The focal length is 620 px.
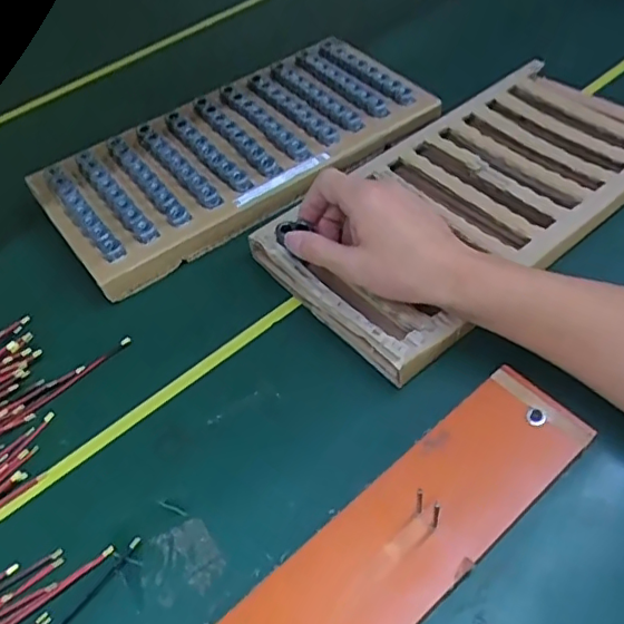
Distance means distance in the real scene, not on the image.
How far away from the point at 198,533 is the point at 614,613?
0.238m

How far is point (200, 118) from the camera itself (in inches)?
24.15

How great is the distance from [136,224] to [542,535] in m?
0.379

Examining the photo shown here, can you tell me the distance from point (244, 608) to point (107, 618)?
82mm

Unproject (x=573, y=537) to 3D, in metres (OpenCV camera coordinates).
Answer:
(0.150, 0.129, 0.357)

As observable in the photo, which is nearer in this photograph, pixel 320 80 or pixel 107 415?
pixel 107 415

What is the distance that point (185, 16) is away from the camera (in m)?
1.379

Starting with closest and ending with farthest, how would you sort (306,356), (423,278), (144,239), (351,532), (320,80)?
(351,532), (423,278), (306,356), (144,239), (320,80)

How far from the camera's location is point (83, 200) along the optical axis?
54.1 cm

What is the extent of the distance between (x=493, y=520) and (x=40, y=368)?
1.094ft

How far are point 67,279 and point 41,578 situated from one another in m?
0.239

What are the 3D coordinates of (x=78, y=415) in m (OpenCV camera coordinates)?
(-0.166, 0.073, 0.444)

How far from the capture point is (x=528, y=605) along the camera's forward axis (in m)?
0.337

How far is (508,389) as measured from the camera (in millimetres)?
414

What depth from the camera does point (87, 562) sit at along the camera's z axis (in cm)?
37.3

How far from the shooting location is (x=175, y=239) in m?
0.518

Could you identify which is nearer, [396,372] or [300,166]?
[396,372]

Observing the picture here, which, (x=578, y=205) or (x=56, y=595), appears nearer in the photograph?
(x=56, y=595)

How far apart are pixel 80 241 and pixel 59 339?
0.305 feet

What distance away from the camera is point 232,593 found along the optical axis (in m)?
0.356

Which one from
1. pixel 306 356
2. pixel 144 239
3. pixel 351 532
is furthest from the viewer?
pixel 144 239

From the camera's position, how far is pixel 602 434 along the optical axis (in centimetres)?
38.6

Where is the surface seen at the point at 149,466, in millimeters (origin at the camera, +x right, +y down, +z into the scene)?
(-108, 103, 414)
